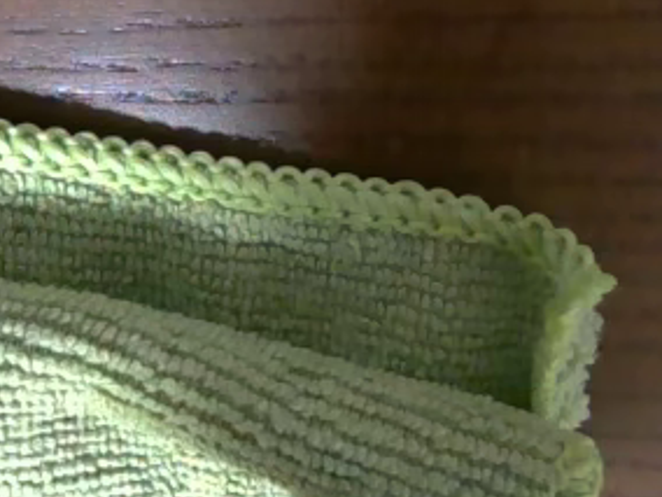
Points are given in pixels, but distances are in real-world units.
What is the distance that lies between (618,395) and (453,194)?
0.031m

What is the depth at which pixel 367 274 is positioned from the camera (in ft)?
0.273

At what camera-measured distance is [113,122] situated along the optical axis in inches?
3.09

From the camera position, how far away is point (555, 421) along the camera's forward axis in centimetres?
8.3

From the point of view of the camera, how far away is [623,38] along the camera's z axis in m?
0.070

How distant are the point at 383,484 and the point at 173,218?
37mm

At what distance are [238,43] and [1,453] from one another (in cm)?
5.7

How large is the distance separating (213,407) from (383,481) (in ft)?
0.066

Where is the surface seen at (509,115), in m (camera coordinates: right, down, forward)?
(0.017, -0.013, 0.074)

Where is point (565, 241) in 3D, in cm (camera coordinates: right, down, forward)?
(2.4, -0.1, 7.7)

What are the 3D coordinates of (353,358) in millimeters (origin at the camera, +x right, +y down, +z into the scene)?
(3, 13, 88)

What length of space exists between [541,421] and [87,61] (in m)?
0.061

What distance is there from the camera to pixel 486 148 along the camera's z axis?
2.97 inches

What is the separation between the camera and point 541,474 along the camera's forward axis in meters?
0.079

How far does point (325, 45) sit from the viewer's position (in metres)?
0.073

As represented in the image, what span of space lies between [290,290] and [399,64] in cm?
2.8

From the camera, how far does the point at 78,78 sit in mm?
76

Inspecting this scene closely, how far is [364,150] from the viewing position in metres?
0.077
